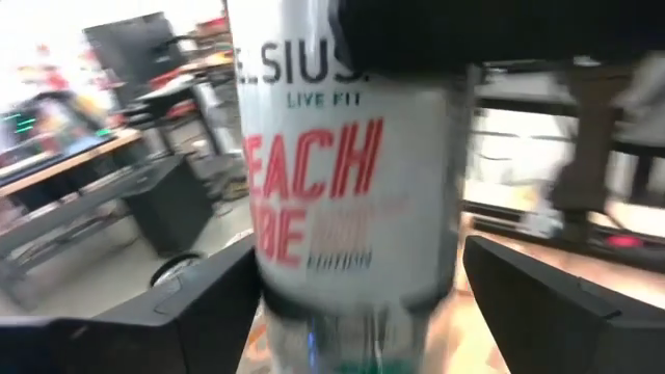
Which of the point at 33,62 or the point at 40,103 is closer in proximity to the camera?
the point at 40,103

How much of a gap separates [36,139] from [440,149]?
10.463ft

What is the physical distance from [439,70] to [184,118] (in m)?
5.181

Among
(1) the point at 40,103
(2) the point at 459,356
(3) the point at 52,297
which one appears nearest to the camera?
(2) the point at 459,356

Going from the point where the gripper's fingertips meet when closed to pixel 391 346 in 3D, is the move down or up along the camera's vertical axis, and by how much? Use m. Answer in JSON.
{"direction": "down", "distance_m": 0.018}

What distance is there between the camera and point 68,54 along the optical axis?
131.14 inches

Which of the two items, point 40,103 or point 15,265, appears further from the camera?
point 40,103

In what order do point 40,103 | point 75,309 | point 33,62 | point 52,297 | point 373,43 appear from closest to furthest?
point 373,43 < point 75,309 < point 52,297 < point 40,103 < point 33,62

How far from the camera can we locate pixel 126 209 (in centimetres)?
220.2

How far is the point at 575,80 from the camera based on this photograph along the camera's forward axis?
0.424 meters

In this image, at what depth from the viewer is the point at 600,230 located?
2.037 feet

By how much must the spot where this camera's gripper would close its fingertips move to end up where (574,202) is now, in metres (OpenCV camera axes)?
(0.402, 0.002, 0.466)

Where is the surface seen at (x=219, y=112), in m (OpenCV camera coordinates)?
(-1.136, -0.760, 3.296)

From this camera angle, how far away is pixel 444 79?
6.5cm

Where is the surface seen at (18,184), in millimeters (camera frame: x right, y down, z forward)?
(-1996, -36, 2095)

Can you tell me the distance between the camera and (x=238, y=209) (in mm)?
2818

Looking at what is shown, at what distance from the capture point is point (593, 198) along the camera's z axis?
55.5 centimetres

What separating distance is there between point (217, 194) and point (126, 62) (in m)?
1.258

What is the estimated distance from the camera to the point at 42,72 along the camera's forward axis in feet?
10.301

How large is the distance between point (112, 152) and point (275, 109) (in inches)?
120.80

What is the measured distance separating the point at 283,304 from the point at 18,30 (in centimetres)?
432.5

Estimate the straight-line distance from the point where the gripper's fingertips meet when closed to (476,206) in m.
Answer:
0.731

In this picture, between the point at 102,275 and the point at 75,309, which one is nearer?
the point at 75,309

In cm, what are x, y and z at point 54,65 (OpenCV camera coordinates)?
(-272.4, -120.4, 322.8)

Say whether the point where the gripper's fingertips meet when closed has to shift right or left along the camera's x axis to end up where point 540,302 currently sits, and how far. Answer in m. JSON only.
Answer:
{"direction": "right", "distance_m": 0.034}

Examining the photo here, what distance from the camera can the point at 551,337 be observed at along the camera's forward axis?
7.0cm

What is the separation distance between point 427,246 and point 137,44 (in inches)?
128.37
